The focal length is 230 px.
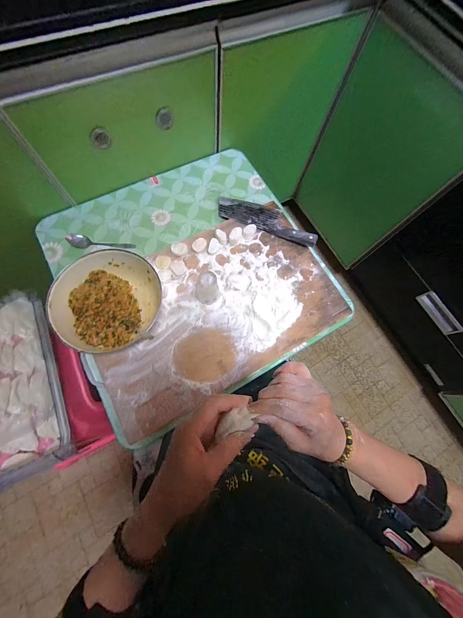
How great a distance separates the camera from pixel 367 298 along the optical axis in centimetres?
113.5

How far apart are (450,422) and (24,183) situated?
5.774ft

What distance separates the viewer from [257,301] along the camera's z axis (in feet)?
1.74

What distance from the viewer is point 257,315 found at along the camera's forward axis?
1.713ft

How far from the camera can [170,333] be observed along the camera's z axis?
0.51 m

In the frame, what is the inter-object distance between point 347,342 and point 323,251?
0.45 meters

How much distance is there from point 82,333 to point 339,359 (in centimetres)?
98.6

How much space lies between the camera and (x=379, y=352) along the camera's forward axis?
3.468 feet

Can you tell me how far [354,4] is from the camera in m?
0.56

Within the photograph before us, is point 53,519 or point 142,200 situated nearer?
point 142,200

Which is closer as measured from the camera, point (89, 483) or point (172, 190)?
point (172, 190)

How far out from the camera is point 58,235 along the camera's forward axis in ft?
1.91

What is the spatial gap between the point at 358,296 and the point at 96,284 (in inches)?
44.98

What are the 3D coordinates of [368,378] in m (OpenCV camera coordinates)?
(0.602, 0.308, 1.026)

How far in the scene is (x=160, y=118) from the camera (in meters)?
0.53

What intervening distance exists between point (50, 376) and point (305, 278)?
1.973 ft

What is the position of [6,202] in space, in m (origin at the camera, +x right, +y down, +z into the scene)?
(-0.658, -0.312, 0.679)

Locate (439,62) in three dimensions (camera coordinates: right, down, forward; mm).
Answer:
(474, -560, 530)

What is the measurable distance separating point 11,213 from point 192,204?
1.862 feet

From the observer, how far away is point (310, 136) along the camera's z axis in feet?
2.93

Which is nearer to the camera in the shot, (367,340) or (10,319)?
(10,319)

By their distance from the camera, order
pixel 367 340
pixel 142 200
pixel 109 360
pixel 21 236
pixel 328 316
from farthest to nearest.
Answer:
pixel 367 340 → pixel 21 236 → pixel 142 200 → pixel 328 316 → pixel 109 360

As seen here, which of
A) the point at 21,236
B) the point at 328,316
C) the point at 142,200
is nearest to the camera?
the point at 328,316
